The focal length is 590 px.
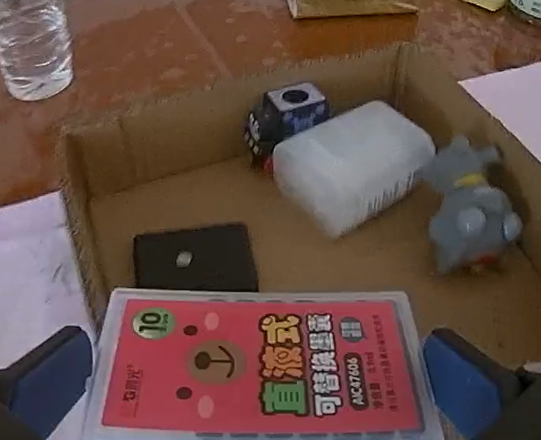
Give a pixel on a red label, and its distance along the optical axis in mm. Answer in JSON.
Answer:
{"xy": [262, 373], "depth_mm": 133}

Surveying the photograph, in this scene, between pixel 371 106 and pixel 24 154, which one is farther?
pixel 24 154

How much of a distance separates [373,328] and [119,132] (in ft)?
0.806

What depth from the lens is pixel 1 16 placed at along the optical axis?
39.9cm

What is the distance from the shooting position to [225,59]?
499 millimetres

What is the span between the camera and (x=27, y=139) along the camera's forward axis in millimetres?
429

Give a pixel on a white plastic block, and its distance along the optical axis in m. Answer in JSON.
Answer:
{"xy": [353, 164], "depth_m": 0.332}

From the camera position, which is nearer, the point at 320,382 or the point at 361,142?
the point at 320,382

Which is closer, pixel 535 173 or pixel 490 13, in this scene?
pixel 535 173

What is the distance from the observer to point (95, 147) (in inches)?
13.45

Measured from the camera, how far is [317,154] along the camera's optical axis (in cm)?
33.5

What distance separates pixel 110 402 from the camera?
128mm

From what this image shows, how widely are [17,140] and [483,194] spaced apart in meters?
0.341

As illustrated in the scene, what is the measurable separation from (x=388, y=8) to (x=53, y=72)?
32.5 cm

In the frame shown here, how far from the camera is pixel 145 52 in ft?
1.669

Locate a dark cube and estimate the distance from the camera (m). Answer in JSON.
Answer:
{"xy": [290, 117], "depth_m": 0.356}

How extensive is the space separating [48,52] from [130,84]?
76mm

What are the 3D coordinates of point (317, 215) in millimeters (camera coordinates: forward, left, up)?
(343, -28, 2)

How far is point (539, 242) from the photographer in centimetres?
31.9

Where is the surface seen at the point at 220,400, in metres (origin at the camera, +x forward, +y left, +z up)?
(0.129, 0.011, -0.041)
